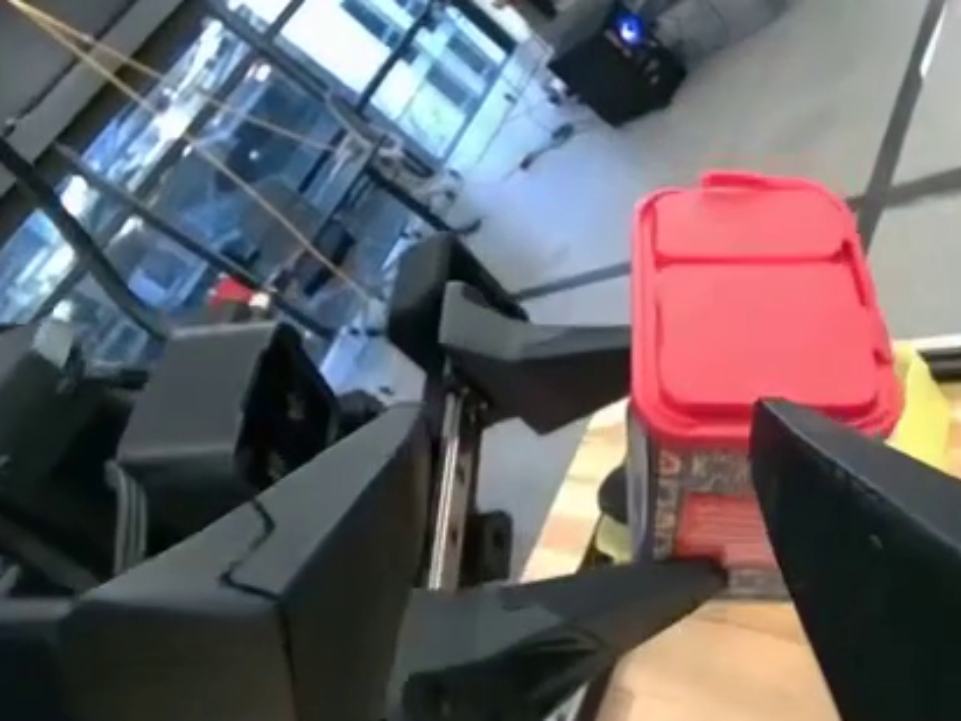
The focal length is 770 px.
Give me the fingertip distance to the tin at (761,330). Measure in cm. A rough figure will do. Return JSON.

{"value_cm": 5}

